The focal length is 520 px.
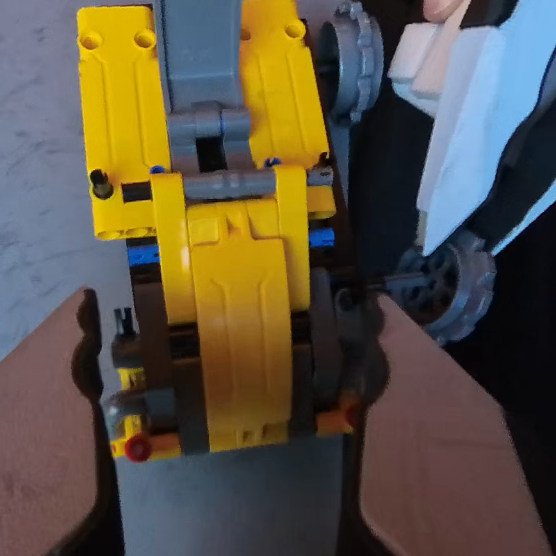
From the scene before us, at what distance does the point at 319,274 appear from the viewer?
0.475 feet

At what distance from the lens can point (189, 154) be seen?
0.15 metres

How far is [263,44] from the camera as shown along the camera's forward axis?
0.555 feet

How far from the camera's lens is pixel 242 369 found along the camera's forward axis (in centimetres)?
13.2

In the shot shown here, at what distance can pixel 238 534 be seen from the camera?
0.517 ft

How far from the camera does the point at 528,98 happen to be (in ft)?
0.52

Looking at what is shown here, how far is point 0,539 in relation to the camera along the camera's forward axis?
62mm

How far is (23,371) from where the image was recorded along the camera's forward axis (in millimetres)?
94
